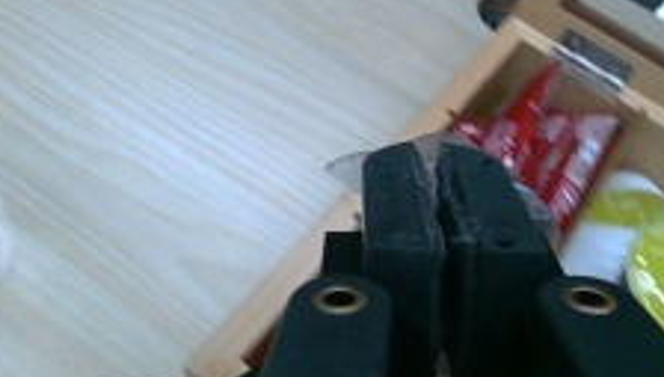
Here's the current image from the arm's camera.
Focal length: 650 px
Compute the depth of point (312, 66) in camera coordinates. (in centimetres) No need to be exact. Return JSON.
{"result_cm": 38}
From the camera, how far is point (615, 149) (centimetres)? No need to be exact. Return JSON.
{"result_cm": 29}
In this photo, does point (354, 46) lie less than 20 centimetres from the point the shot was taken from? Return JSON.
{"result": false}
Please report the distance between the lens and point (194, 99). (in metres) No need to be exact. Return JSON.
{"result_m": 0.35}
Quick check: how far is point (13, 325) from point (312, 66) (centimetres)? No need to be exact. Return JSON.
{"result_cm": 20}
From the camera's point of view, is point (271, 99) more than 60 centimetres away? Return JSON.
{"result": false}
